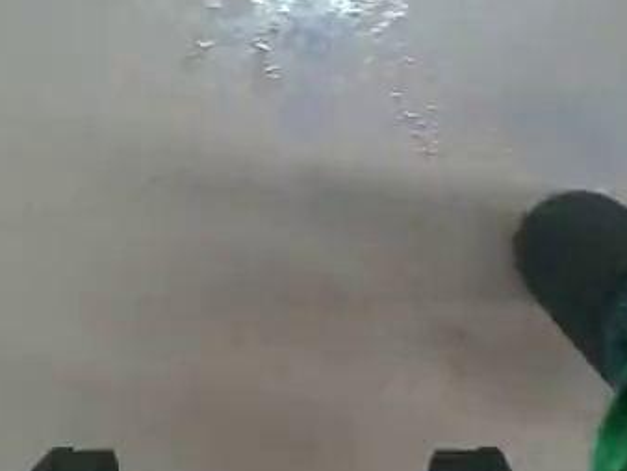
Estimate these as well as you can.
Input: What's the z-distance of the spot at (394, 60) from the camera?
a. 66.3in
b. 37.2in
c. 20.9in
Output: c
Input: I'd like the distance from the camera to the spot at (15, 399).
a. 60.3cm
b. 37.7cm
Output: a
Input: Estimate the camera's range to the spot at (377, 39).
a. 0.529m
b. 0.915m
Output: a
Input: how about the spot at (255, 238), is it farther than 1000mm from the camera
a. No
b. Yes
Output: a
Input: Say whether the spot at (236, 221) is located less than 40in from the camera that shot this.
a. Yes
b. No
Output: a
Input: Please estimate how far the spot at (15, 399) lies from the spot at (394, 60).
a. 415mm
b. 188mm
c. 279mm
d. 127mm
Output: a
